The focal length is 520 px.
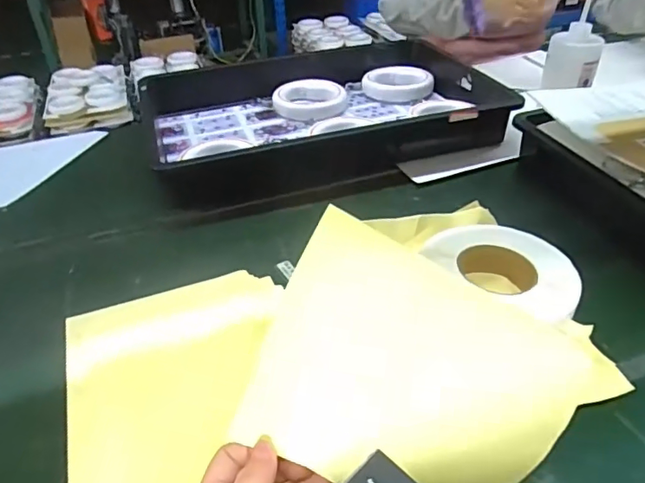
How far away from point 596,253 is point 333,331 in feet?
1.40

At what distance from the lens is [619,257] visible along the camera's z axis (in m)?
0.63

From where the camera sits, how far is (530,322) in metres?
0.38

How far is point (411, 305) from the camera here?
1.315 ft

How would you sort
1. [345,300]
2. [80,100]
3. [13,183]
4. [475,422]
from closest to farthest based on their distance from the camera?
[475,422]
[345,300]
[13,183]
[80,100]

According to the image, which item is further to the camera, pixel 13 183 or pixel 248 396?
pixel 13 183

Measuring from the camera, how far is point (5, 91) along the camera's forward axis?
2251mm

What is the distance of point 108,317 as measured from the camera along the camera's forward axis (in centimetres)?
55.1

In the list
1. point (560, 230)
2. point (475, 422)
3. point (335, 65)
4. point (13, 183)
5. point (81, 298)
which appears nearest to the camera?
point (475, 422)

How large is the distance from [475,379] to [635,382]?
0.655ft

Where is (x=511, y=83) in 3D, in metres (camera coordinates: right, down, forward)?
(0.418, -0.349, 1.154)

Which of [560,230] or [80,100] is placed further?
[80,100]

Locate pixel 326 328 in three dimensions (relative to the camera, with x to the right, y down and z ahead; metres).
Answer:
(0.003, 0.066, 0.399)

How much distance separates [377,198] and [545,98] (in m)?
0.29

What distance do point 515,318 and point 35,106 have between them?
236.4cm

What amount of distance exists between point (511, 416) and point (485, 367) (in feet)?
0.12

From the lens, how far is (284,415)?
1.229 ft

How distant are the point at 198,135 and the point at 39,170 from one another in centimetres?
25.7

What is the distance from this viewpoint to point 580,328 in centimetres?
51.9

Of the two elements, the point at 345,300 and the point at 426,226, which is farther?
the point at 426,226

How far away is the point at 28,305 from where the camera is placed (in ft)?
1.91

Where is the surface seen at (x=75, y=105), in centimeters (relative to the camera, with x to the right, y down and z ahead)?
(-100.9, -55.8, 214.5)

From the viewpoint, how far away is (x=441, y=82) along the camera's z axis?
3.204 ft
